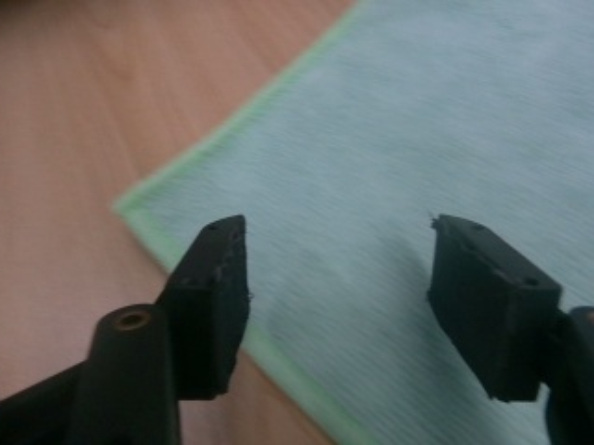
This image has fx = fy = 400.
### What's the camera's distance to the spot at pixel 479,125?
14.2 centimetres

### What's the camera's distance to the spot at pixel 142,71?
18.0 centimetres

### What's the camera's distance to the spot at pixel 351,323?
11.8 centimetres

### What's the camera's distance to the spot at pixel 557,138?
13.5 centimetres

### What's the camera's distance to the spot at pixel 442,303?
9.0 centimetres

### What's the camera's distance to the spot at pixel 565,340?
6.3 centimetres

